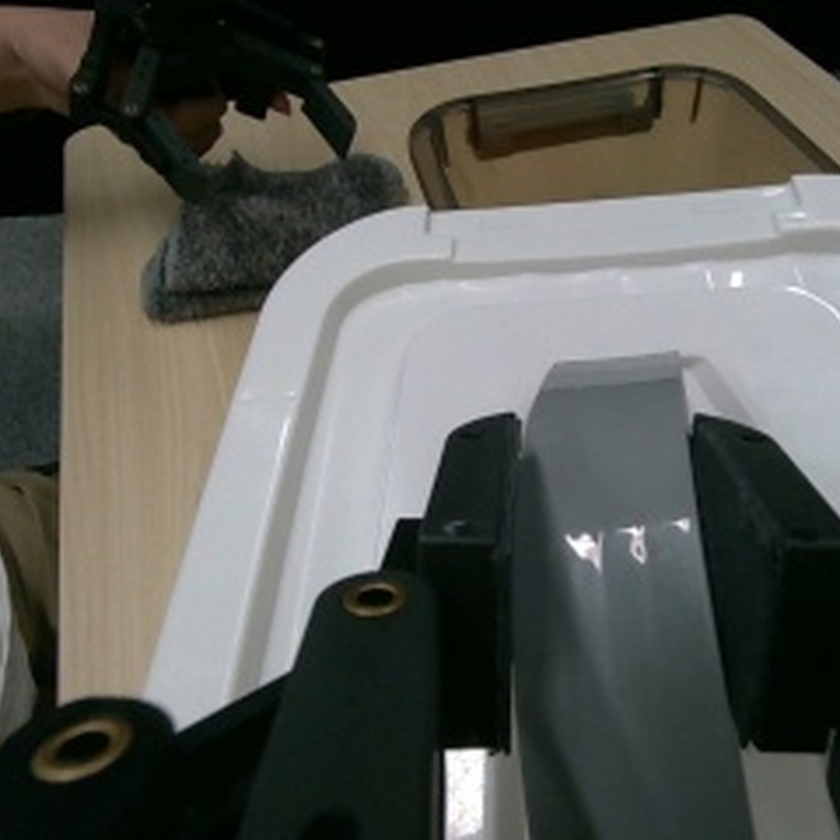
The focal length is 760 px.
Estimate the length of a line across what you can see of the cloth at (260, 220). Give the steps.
Actual size ~ 16.2 cm
Endpoints: (144, 304), (349, 157)
Size in the image = sqrt((349 - 144)**2 + (304 - 157)**2) = 252 px
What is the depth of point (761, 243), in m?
0.178
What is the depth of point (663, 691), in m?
0.076
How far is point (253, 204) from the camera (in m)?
0.435
